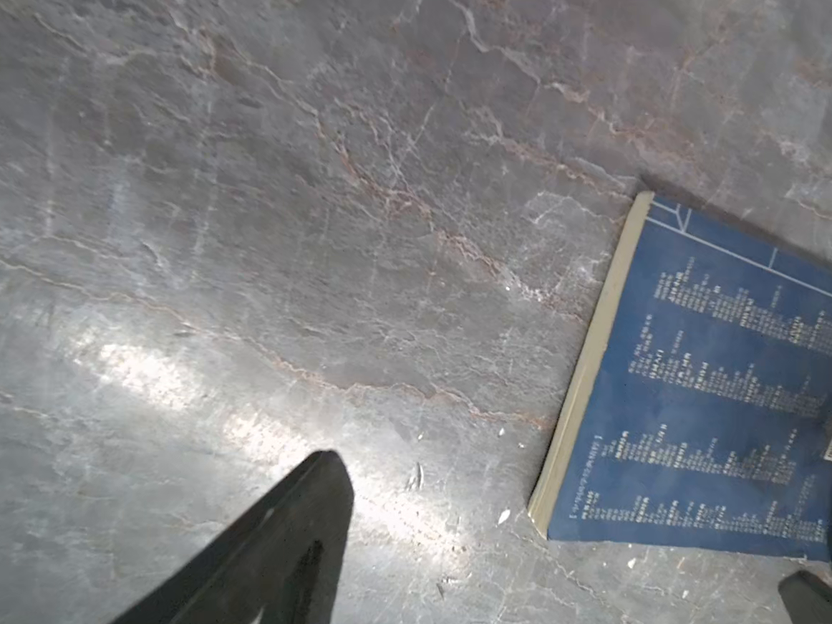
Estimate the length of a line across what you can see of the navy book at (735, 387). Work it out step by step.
Physical span: about 13.9 cm
Edge pixels: (680, 546), (786, 242)
Span in pixels = sqrt((786 - 680)^2 + (546 - 242)^2) = 322 px
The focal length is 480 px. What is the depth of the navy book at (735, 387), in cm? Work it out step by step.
Distance = focal length * physical span / span in pixels = 480 * 13.9 / 322 = 20.7 cm
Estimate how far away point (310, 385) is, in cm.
15.4
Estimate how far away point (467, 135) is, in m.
0.16
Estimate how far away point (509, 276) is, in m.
0.18
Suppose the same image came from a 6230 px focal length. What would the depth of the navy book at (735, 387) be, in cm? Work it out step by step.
Distance = focal length * physical span / span in pixels = 6230 * 13.9 / 322 = 268.9 cm
